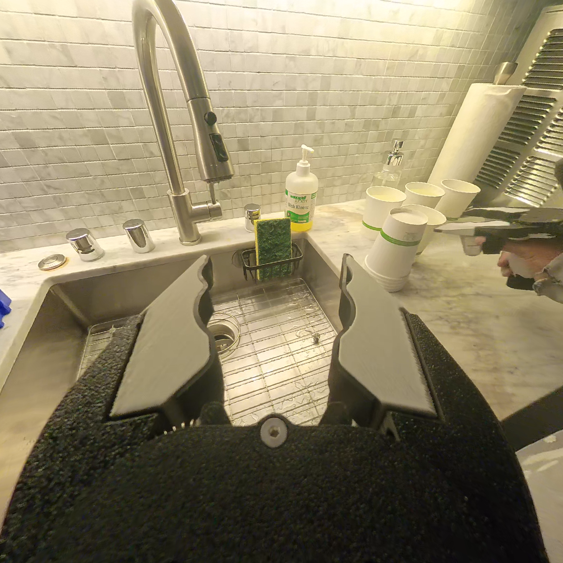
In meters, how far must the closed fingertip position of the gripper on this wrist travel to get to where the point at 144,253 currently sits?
0.490

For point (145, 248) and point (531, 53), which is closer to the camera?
point (145, 248)

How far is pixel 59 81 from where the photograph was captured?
1.275ft

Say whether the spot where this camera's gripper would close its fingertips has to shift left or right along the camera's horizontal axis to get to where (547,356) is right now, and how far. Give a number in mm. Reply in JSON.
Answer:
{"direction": "right", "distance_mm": 421}

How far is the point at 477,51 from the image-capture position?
597 millimetres

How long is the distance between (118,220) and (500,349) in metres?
0.799

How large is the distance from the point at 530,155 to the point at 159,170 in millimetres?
924

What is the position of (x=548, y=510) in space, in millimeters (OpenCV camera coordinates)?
(191, 164, 169)

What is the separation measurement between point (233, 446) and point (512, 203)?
94.5cm

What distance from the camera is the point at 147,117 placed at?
45.7cm

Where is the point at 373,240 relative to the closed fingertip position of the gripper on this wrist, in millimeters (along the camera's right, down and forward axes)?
(234, -89, 448)

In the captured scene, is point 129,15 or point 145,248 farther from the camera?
point 145,248

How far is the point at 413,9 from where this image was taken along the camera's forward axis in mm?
495

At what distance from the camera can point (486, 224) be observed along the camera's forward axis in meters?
0.379

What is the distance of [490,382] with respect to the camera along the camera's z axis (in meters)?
0.338

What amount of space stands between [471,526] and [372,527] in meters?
0.017

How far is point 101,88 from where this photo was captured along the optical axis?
411 mm

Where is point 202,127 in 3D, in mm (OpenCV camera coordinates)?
(-90, -176, 270)

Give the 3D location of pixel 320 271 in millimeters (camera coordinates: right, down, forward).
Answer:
(99, -24, 602)

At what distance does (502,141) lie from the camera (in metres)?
0.659

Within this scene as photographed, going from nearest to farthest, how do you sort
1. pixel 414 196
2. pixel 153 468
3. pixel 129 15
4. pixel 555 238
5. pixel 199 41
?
pixel 153 468, pixel 555 238, pixel 129 15, pixel 199 41, pixel 414 196

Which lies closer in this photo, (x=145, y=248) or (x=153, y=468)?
(x=153, y=468)

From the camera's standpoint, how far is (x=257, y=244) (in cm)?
57.1

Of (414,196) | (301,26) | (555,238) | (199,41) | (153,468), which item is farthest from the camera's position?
(414,196)

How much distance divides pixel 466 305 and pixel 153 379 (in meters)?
0.544

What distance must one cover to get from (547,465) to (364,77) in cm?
71.6

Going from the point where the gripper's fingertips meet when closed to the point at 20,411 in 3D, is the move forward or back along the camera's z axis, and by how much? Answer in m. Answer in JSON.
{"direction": "forward", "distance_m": 0.195}
